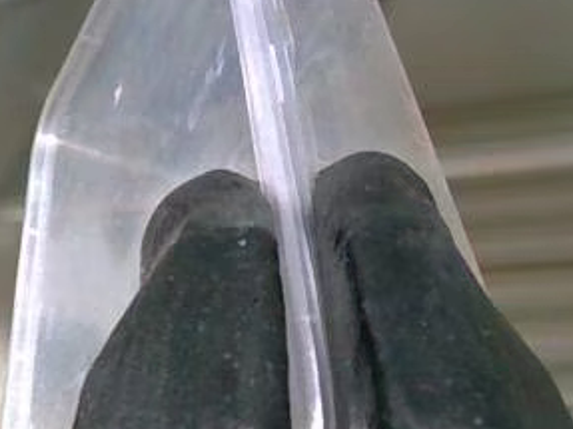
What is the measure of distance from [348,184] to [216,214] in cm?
1.4

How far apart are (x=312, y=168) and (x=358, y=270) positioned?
22 mm

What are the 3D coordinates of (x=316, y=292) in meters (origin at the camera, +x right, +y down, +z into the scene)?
(0.003, 0.007, 0.075)

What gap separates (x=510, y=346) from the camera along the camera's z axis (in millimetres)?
66

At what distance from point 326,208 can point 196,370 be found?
0.083ft

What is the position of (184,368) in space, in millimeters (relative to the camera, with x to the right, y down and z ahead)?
(-8, 11, 61)

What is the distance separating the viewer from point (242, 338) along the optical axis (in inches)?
2.49

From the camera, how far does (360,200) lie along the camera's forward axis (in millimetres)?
78

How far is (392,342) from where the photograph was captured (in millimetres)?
63

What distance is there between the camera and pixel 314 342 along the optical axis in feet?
0.234

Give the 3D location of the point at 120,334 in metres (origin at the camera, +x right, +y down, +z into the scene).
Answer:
(-0.014, 0.010, 0.066)

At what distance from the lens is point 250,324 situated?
0.211 feet

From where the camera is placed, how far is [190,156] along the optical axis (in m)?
0.155

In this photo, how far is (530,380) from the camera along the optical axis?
64 millimetres

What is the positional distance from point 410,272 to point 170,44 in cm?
10.2

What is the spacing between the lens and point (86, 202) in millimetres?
183
